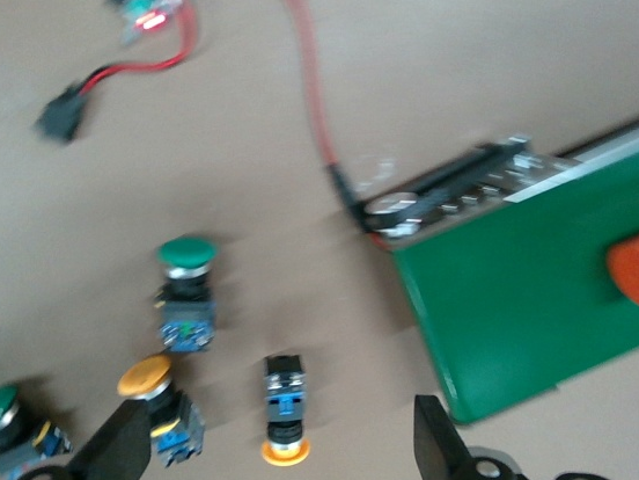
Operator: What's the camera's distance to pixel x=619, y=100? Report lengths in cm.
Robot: 34.6 cm
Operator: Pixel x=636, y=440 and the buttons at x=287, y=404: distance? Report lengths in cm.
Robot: 36.9 cm
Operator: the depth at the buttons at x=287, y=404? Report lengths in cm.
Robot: 33.9 cm
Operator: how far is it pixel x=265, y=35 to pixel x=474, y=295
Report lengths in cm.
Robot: 22.1 cm
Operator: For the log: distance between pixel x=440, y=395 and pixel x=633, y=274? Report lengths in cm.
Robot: 18.7 cm
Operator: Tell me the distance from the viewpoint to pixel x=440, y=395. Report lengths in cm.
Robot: 40.2 cm
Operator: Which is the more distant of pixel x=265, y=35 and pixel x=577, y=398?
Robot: Pixel x=577, y=398
